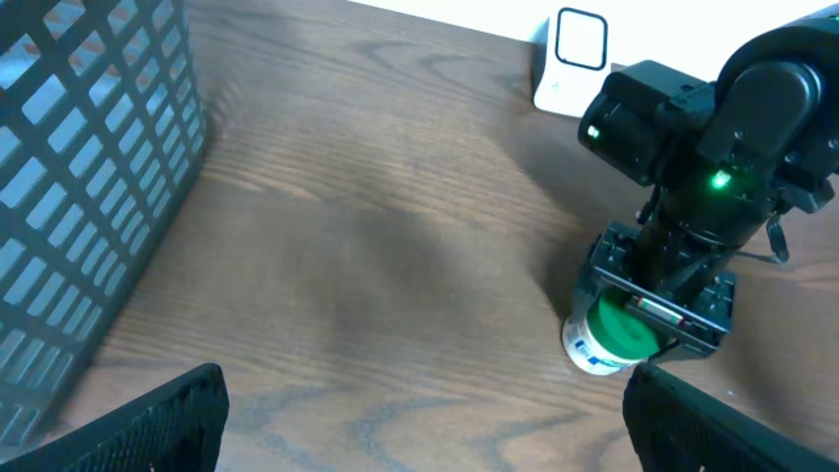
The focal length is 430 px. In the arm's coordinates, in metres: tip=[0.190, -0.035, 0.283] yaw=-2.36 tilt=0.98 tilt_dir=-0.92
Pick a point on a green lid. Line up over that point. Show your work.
Green lid: at (627, 338)
Where the gripper would land: (348, 450)
Error right in the picture ≈ 0.215 m
Error up in the picture ≈ 0.083 m
Picture right, in the arm's axes = (cos(yaw), sin(yaw)) = (cos(-2.36), sin(-2.36)) = (-0.710, -0.704)
Picture up, in the arm's axes = (-sin(yaw), cos(yaw)) = (0.704, -0.710)
Move = error right × picture right + error up × picture up = 0.215 × (-0.710, -0.704) + 0.083 × (0.704, -0.710) = (-0.094, -0.210) m
Goal = tip + move = (0.190, -0.035) + (-0.094, -0.210) = (0.096, -0.245) m
Distance to move = √((-0.094)² + (-0.210)²) = 0.230 m
Lined up before the move (within 0.02 m)? 0.230 ≥ 0.02, so no
